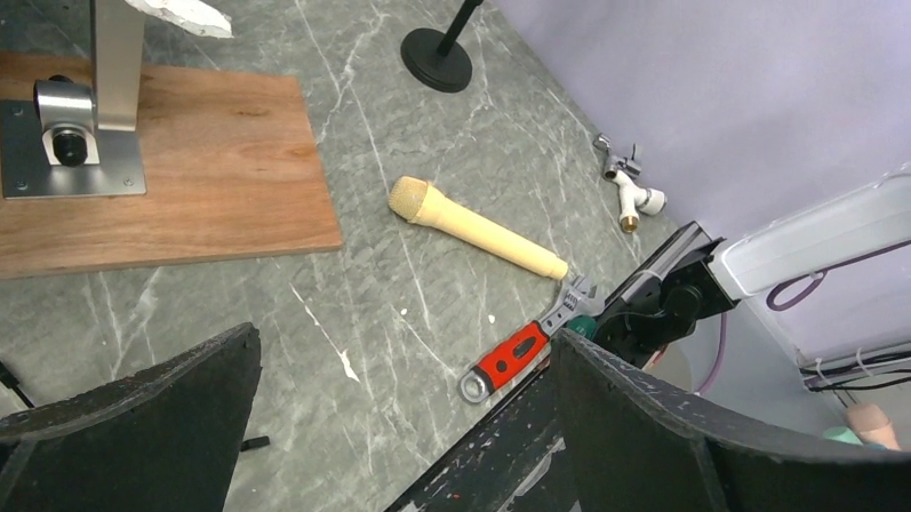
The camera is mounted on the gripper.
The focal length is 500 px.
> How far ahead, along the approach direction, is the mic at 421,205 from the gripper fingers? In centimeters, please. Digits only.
31.3
